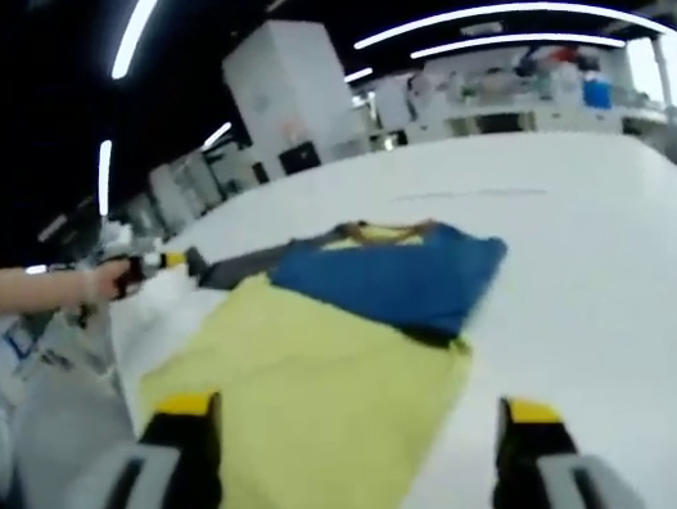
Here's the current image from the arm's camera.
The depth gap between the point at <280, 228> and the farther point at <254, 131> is 240.0 centimetres.
